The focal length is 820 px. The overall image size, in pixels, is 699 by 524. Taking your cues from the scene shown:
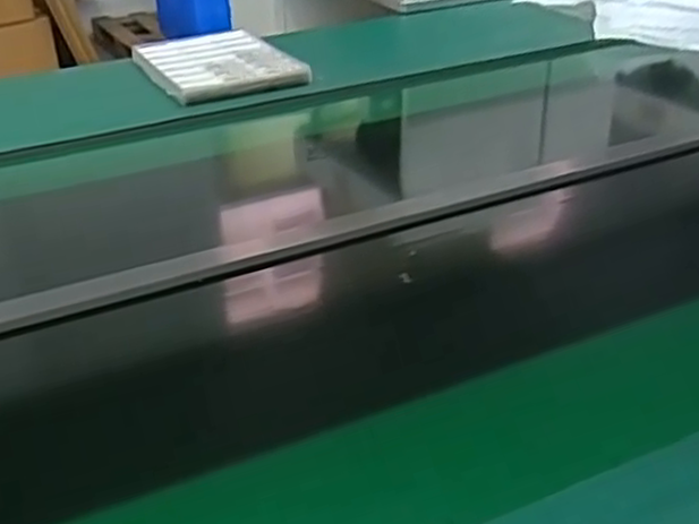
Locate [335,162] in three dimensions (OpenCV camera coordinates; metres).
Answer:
(-0.044, -0.317, 2.610)

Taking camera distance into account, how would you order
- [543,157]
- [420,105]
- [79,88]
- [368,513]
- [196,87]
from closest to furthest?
[368,513] < [196,87] < [79,88] < [420,105] < [543,157]

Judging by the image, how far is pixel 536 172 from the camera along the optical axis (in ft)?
7.825

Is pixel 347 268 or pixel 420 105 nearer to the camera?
pixel 420 105

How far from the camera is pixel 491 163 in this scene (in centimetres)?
232.5

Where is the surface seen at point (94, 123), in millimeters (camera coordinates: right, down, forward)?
(-452, -245, 1423)

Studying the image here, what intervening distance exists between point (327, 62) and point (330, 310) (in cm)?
79.7

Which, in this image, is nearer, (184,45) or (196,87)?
(196,87)

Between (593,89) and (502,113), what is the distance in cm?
24.6

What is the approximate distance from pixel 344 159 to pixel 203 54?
109.4 cm

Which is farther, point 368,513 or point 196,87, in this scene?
point 196,87

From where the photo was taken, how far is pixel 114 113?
1.431 meters

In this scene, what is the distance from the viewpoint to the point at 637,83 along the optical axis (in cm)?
263.1

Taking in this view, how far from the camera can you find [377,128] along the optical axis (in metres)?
2.488

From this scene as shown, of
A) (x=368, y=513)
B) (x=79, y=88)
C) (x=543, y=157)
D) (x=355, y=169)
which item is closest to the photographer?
(x=368, y=513)

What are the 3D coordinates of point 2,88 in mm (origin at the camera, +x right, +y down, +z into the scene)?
(-648, -324, 1487)

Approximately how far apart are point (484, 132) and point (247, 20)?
3.030 ft

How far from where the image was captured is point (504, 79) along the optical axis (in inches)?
80.68

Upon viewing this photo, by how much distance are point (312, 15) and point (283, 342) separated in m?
0.996

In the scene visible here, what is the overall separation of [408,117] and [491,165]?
408 millimetres

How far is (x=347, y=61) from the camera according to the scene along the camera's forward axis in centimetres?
250.0

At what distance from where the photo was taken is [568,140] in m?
2.340

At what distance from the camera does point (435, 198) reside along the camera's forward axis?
2.359 m
